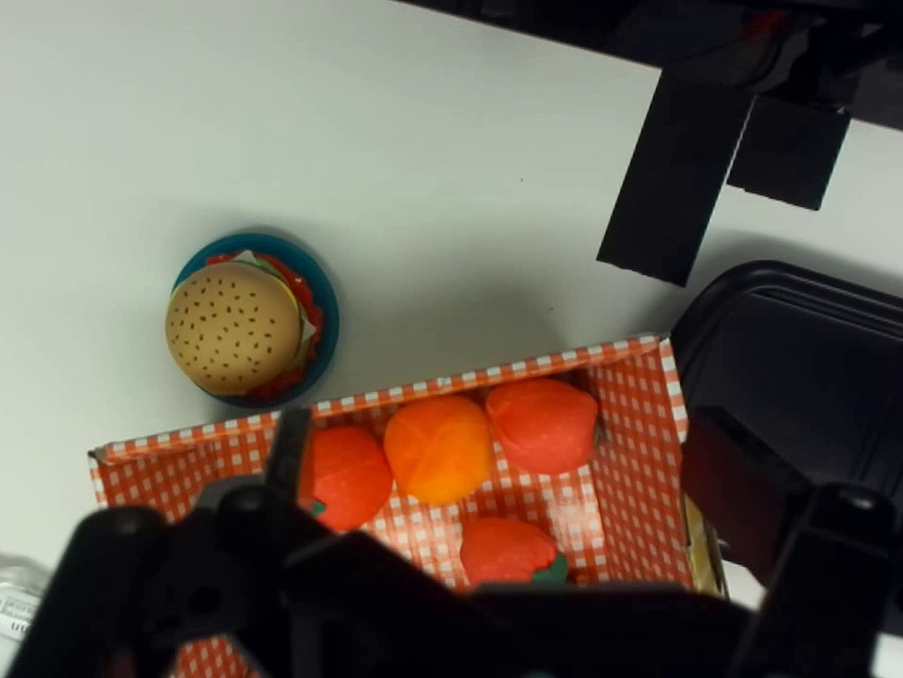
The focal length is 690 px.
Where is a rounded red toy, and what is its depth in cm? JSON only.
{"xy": [541, 424], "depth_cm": 34.6}
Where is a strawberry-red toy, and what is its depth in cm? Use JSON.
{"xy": [502, 551], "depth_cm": 36.4}
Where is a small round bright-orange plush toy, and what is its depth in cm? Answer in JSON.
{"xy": [438, 450], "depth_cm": 36.0}
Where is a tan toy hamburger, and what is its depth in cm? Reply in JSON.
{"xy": [225, 330], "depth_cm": 34.0}
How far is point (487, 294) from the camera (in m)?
0.395
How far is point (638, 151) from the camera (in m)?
0.382
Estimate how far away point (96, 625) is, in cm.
8.7
